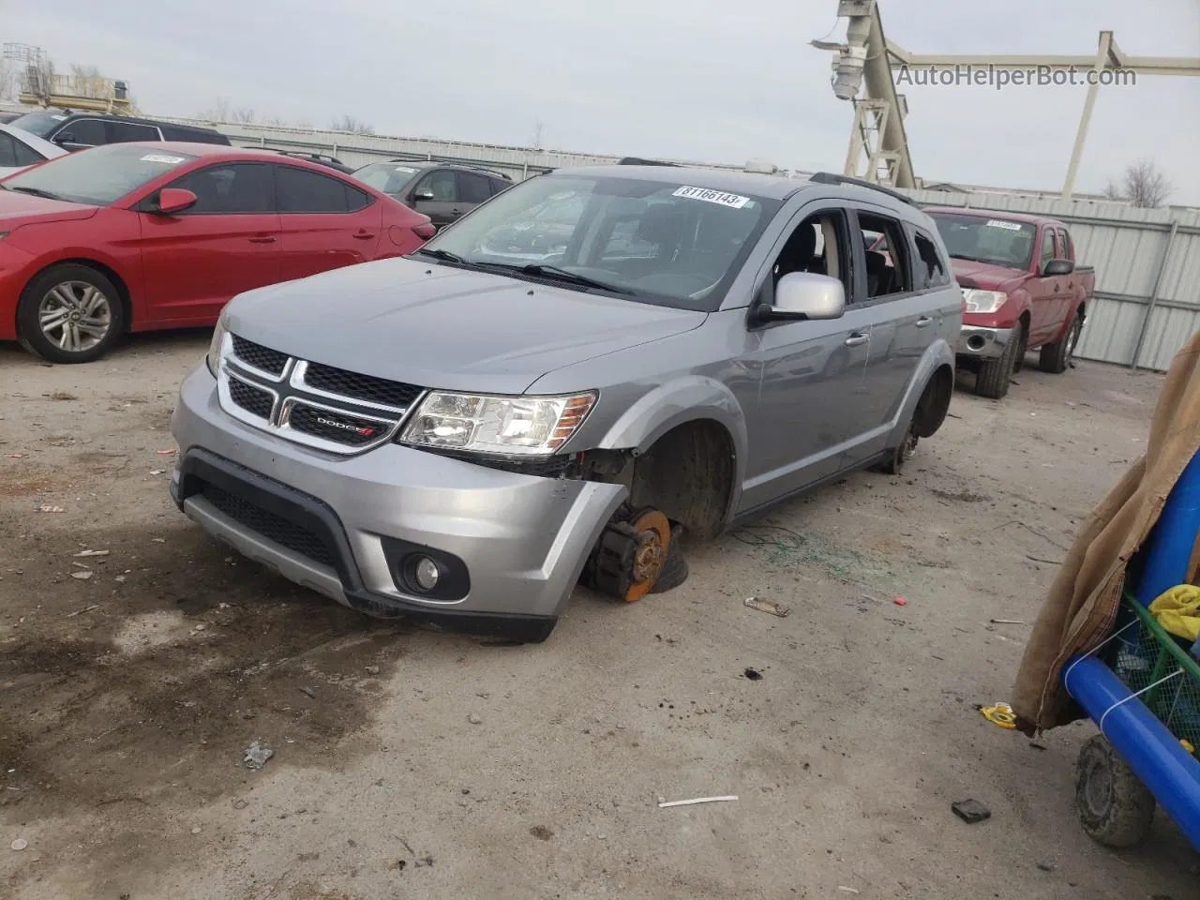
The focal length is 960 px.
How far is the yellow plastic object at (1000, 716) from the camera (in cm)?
360.0
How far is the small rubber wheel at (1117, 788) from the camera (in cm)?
290.0
